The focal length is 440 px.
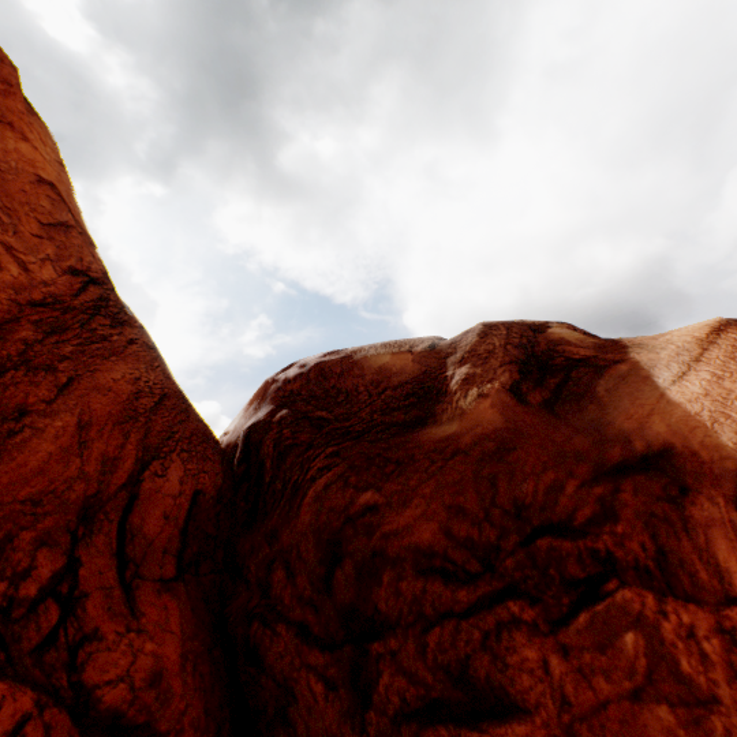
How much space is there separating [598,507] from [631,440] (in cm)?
170

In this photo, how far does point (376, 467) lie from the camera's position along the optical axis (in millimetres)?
9848

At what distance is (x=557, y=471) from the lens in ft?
25.6

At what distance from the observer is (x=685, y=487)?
6.99 metres

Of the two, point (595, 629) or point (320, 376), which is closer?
point (595, 629)

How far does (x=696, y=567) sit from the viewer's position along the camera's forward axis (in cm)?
600

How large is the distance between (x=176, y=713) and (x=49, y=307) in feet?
24.2

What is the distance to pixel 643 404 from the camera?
820cm

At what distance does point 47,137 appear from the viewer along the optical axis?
31.4 ft

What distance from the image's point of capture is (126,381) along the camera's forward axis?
9672mm

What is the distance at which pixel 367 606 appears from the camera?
8.06 metres

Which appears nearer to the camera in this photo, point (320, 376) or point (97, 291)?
point (97, 291)

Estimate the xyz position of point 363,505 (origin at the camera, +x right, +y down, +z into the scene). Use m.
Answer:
(-0.07, 2.87, 9.29)

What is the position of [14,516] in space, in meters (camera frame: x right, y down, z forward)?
(-4.91, 2.06, 6.37)

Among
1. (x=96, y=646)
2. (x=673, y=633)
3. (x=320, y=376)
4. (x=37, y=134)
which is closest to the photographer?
(x=673, y=633)

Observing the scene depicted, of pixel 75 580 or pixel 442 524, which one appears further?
pixel 442 524

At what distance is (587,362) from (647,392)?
1663 mm

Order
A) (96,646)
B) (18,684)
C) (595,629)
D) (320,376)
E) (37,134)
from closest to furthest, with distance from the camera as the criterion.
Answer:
(18,684) → (595,629) → (96,646) → (37,134) → (320,376)

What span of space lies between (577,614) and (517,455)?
2.80 meters

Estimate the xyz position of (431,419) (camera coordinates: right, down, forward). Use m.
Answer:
(1.57, 1.24, 10.58)

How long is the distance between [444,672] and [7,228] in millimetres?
10660

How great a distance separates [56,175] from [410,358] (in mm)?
9323

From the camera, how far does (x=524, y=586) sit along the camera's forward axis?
269 inches
